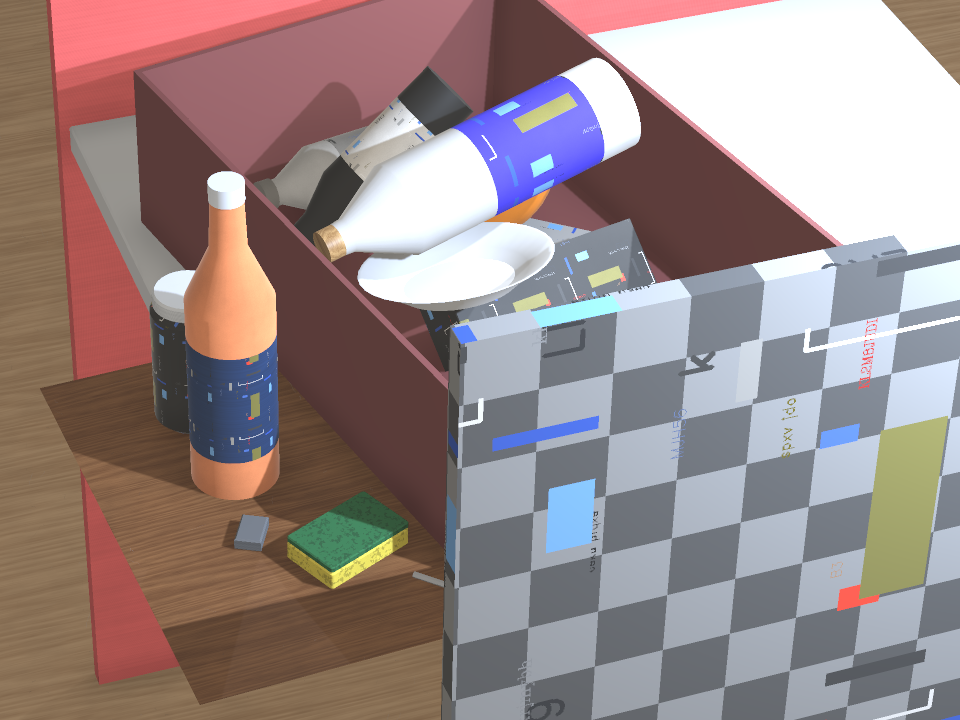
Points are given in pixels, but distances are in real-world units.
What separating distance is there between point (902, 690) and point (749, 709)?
0.127 m

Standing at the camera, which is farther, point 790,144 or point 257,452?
point 790,144

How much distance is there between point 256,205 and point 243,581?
353 millimetres

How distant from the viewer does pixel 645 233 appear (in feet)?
9.523

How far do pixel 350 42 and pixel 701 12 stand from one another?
0.484m

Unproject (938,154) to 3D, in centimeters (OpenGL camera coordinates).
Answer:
(45.8, 20.5, -305.4)

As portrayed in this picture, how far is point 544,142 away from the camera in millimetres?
2704

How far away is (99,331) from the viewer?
3219 millimetres

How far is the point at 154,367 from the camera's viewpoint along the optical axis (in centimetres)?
264.3

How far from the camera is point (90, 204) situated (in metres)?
3.121

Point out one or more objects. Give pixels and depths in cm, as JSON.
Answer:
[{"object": "bottle", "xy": [487, 164], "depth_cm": 268.4}]

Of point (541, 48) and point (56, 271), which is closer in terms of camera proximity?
point (541, 48)

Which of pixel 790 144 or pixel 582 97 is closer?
pixel 582 97

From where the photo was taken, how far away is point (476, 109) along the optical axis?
10.102 ft

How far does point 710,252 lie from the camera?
9.221ft

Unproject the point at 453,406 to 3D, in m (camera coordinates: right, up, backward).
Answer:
(-0.017, -0.029, -1.936)

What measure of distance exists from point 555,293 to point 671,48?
1.830 ft

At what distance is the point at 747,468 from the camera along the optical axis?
6.726 ft
